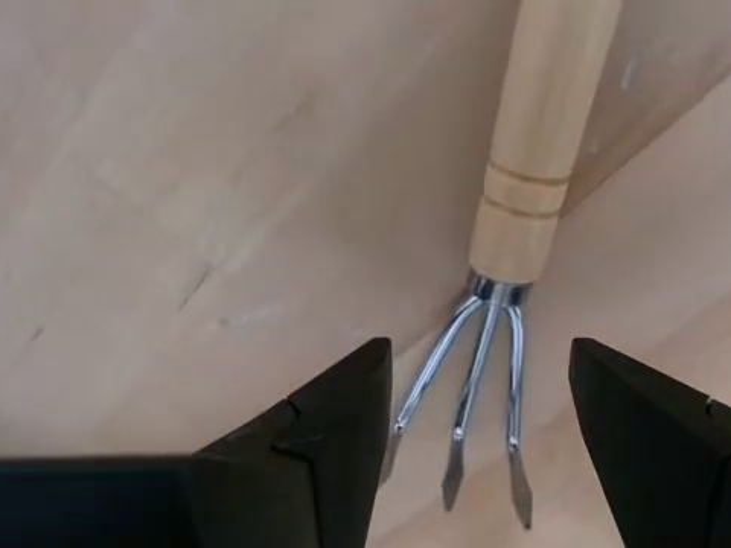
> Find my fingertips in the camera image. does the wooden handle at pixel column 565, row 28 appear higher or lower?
higher
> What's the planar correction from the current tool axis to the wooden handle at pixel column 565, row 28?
14 millimeters right and 68 millimeters up
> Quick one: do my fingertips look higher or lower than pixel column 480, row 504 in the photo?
higher
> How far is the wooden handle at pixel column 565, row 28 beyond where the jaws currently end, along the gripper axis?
9 millimeters
